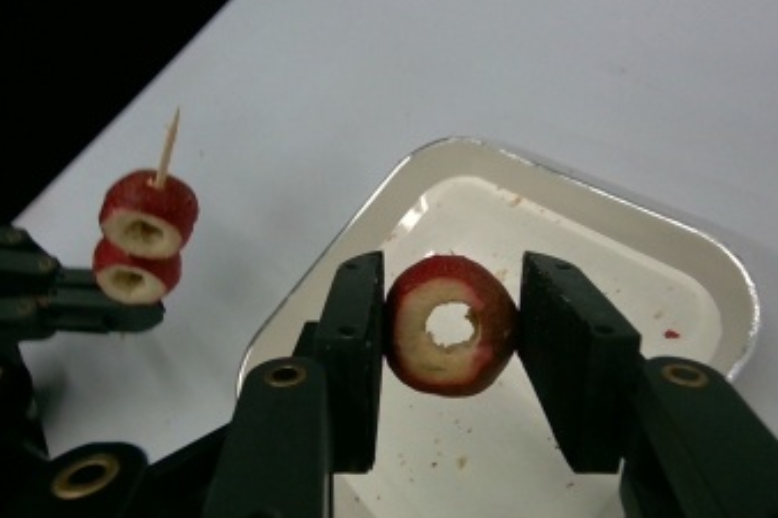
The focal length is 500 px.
### Tell me how wide the apple slice near column 447, row 369 is.
About 2.1 centimeters.

